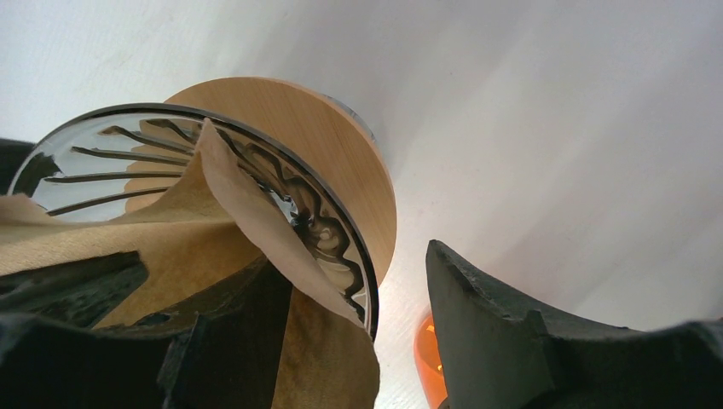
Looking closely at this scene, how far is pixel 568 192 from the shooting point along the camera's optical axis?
0.25 metres

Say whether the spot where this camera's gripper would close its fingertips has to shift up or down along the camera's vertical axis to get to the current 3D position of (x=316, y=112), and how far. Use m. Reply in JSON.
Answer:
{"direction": "up", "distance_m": 0.052}

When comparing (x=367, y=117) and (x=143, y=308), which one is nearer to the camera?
(x=143, y=308)

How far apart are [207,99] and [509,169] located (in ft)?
0.62

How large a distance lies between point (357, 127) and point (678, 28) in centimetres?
21.0

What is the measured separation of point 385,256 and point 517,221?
0.475ft

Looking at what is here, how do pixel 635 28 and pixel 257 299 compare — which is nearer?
pixel 257 299

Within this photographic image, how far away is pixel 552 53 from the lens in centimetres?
22.0

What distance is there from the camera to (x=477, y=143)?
24.2 cm

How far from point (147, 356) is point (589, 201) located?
272mm

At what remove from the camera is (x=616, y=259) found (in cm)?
26.2

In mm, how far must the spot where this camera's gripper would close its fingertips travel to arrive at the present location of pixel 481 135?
135

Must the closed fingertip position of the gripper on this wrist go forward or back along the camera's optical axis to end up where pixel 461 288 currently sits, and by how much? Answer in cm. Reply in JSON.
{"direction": "back", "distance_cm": 5.2}

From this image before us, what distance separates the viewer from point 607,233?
25.5cm

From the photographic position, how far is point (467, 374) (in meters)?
0.09

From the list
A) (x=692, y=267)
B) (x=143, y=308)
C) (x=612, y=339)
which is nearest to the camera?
(x=612, y=339)

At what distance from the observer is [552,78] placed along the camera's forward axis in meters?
0.23

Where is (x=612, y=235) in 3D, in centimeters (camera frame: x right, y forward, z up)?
(17.4, 25.6, -2.2)

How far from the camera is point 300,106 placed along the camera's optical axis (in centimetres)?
13.9

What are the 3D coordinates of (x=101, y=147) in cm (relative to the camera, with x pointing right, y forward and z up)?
(-7.4, 10.3, 1.6)

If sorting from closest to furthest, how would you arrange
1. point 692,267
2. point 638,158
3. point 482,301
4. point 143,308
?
point 482,301 < point 143,308 < point 638,158 < point 692,267

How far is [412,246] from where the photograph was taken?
0.889 ft

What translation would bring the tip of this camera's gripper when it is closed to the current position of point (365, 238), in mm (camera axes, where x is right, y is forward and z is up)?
(2, 1, 3)

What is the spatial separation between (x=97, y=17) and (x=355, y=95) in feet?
0.57

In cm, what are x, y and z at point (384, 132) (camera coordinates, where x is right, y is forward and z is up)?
(1.3, 24.5, 4.8)

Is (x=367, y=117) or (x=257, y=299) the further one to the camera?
(x=367, y=117)

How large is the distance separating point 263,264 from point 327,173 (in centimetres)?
4.9
